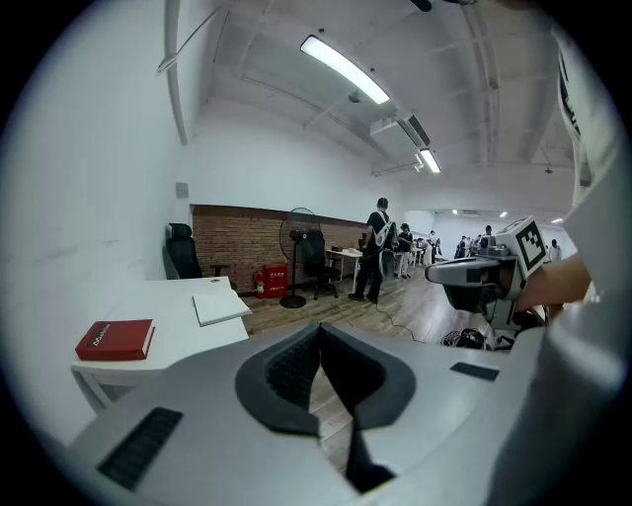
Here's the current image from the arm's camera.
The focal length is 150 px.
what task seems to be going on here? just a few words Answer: handling items on a table
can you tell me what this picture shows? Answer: a fisheye view past a dark gripper into a big white-walled room, with a white table nearby, office chairs, and people standing further back.
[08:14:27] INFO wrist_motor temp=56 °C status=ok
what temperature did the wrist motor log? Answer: the wrist motor logged 56 °C.
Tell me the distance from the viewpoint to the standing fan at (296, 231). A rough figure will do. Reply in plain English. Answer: Roughly 2.1 m from the viewpoint.
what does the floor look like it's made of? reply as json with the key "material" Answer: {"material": "wood"}
